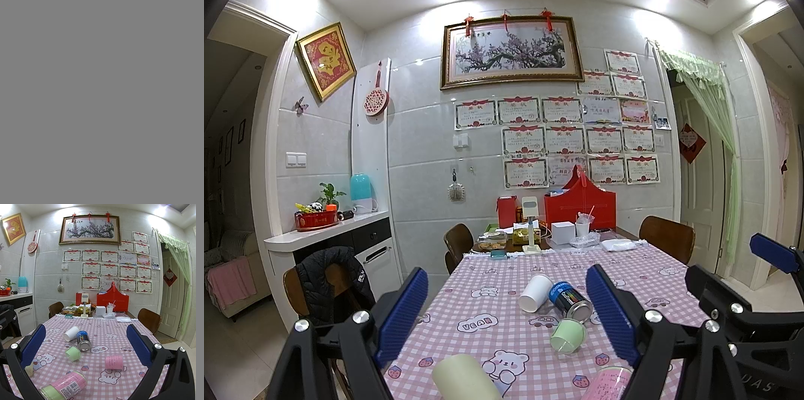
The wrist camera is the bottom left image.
Q1. Need to know the nearer one: the white paper cup at pixel <71, 333> or the blue tin can at pixel <83, 340>. Answer in a sentence.
A1. Of the white paper cup at pixel <71, 333> and the blue tin can at pixel <83, 340>, nearest the camera position is the blue tin can.

Q2. How much is the width of the white paper cup at pixel <71, 333>? Use cm. Round it. Answer in a sentence.
A2. The white paper cup at pixel <71, 333> is approximately 6 cm in width.

Q3. Determine whether the tablecloth at pixel <94, 377> or the small green cup at pixel <73, 354> is closer to the camera. Answer in a sentence.
A3. Between the tablecloth at pixel <94, 377> and the small green cup at pixel <73, 354>, the one closer to the camera is the tablecloth.

